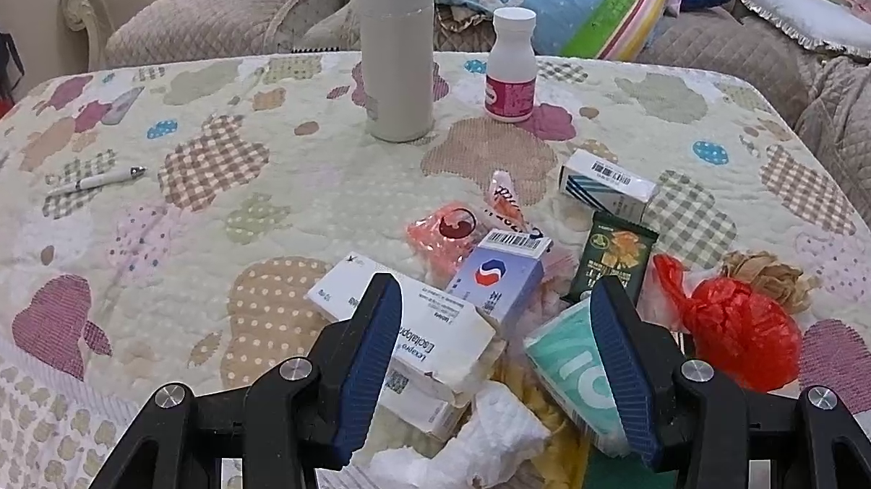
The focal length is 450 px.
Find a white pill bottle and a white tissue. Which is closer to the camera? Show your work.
White pill bottle: pixel (510, 71), depth ~ 40.6 cm
White tissue: pixel (442, 488), depth ~ 15.4 cm
Compare the depths: 15.4 < 40.6
Closer: white tissue
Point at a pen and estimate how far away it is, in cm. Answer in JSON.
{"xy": [121, 175], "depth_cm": 33.2}
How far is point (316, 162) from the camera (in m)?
0.370
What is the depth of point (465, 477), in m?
0.156
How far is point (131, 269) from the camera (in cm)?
25.5
